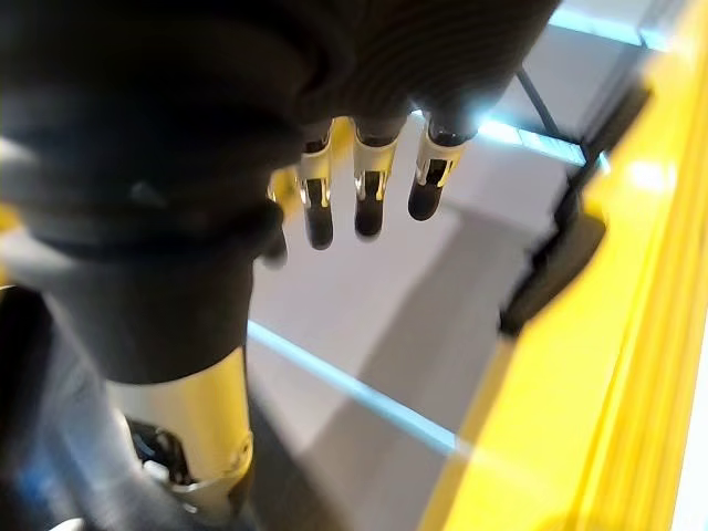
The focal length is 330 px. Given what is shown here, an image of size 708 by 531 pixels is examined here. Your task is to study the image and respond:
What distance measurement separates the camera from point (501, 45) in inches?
2.68

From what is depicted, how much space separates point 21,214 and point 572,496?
267 millimetres

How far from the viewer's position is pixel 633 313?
0.780 feet

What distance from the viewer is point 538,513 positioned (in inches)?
8.45

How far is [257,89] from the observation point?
0.05 meters

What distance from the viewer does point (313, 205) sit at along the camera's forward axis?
0.522 ft

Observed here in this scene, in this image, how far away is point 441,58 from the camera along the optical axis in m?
0.07

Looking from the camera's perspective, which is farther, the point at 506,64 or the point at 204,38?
the point at 506,64

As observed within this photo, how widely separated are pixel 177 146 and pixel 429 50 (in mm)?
53

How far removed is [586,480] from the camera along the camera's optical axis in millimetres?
192

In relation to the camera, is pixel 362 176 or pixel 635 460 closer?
pixel 362 176

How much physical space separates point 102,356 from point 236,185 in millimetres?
45

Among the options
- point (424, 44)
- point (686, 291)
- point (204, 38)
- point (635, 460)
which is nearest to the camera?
point (204, 38)

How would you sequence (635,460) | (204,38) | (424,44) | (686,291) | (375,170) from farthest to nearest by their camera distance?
(686,291)
(635,460)
(375,170)
(424,44)
(204,38)

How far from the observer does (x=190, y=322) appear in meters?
0.07

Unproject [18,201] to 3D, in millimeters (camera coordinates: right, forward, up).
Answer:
(-52, 53, 12)

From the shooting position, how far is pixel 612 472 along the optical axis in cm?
19.0

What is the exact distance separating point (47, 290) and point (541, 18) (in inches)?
4.27

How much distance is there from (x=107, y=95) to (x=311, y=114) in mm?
40

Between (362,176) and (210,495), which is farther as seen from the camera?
(362,176)

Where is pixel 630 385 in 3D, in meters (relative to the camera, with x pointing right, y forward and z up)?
(0.183, 0.211, -0.068)

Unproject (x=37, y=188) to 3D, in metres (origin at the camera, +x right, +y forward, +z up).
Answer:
(-0.049, 0.052, 0.014)

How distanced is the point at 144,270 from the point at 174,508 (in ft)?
0.23
